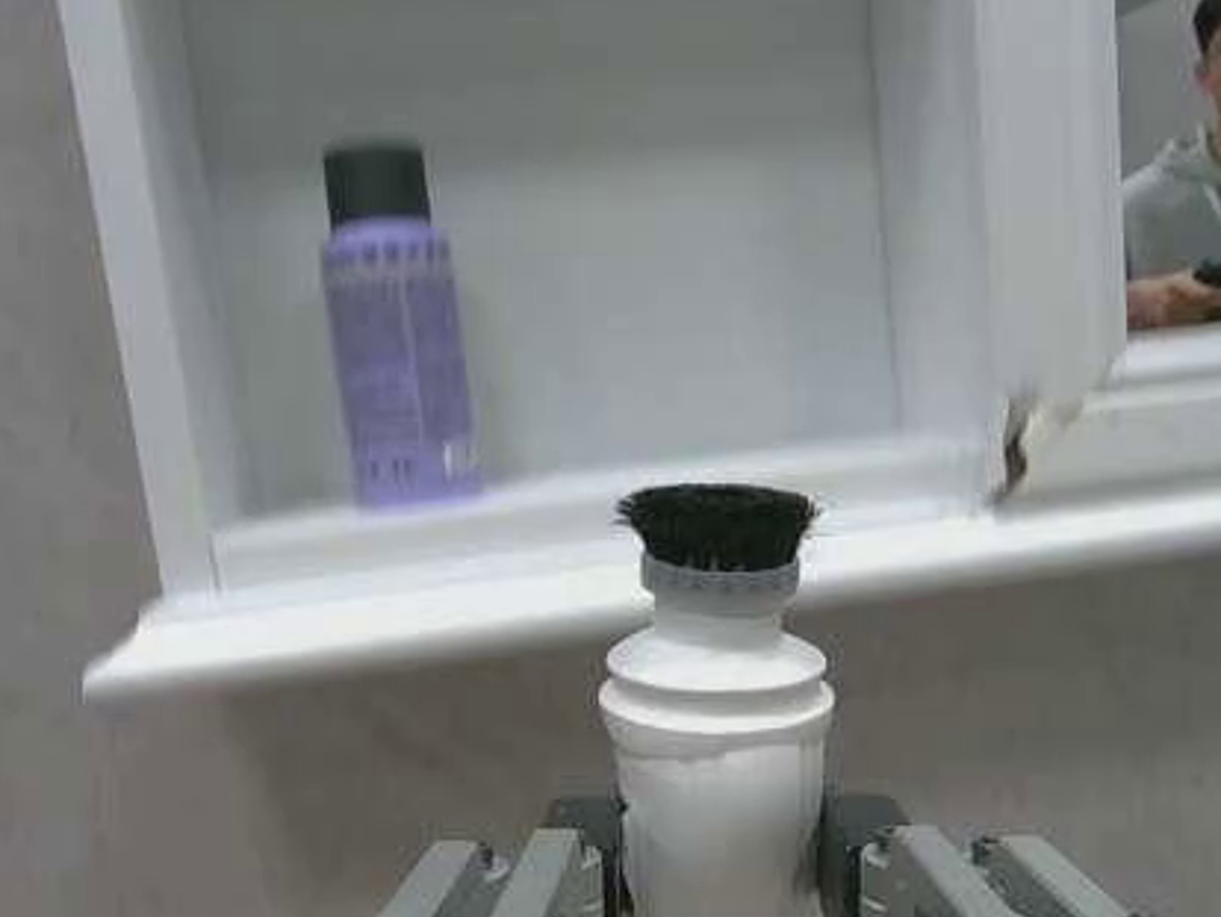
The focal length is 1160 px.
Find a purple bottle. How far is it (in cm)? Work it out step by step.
Position in the image: (381, 260)
Opposite edges: (367, 141), (421, 500)
Apparent size = √((421 − 367)² + (500 − 141)²) = 363 px
Real size ≈ 11.8 cm
Distance = focal length × real size / apparent size = 1160 × 11.8 / 363 = 37.7 cm
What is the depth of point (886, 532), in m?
0.381
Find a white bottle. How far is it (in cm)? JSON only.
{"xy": [718, 700], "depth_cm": 19.2}
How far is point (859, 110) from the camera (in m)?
0.466
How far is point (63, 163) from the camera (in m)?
0.429
